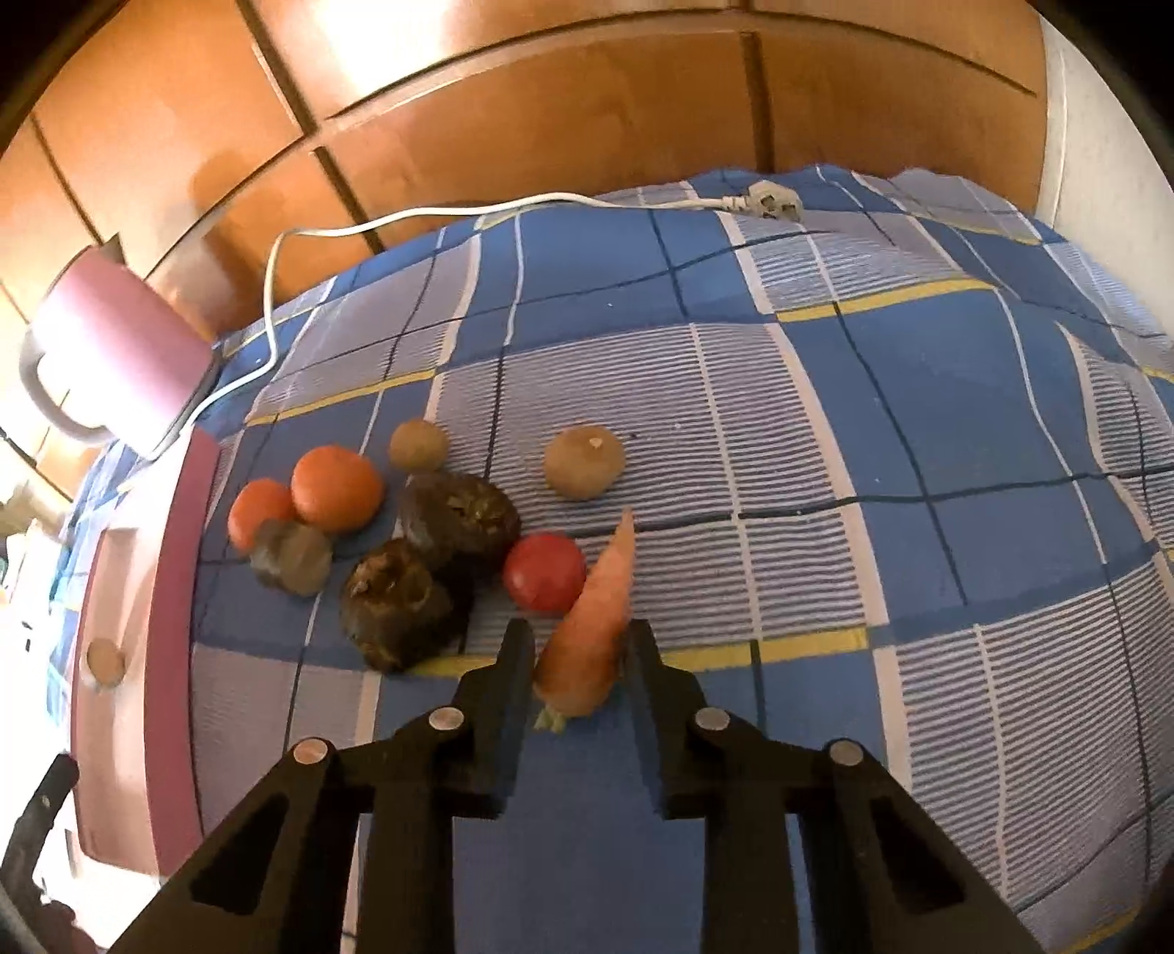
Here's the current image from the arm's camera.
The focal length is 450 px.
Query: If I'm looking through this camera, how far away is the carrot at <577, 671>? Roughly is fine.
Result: 11 centimeters
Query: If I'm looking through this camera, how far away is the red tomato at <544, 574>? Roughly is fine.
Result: 13 centimeters
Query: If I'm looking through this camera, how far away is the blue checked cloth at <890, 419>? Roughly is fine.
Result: 15 centimeters
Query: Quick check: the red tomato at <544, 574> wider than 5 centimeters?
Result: No
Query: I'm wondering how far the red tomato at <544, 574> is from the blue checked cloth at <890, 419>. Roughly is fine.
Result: 15 centimeters
